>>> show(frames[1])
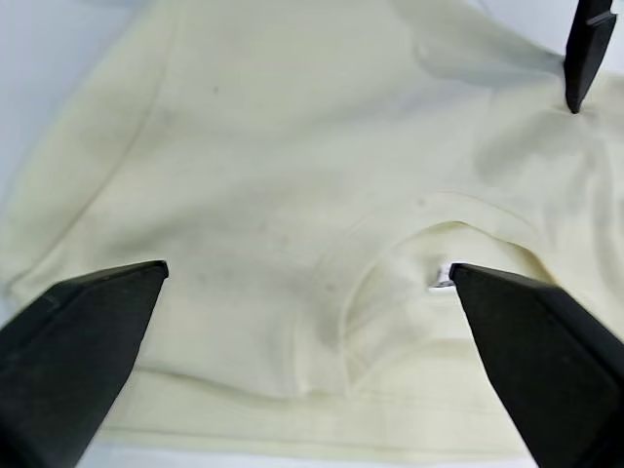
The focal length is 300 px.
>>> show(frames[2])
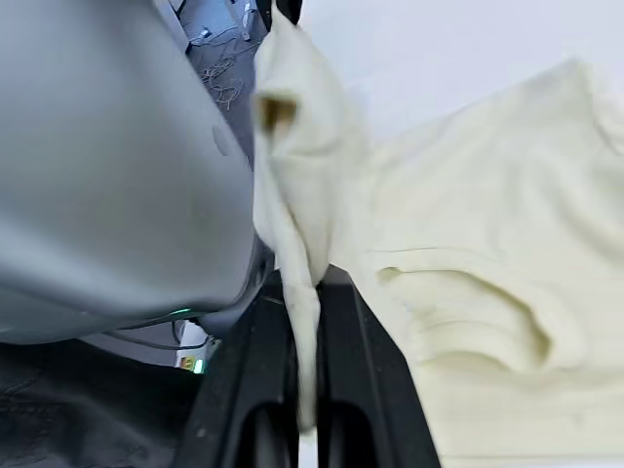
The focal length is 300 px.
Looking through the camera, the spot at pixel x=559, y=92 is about 8.4 inches away.
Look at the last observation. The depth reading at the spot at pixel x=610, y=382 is 5.6 inches.
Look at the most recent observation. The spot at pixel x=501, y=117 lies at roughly 9.0 inches from the camera.
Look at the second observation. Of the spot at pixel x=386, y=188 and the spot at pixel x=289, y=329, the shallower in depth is the spot at pixel x=289, y=329.
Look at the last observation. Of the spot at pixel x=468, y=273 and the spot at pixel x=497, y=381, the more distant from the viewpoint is the spot at pixel x=468, y=273.
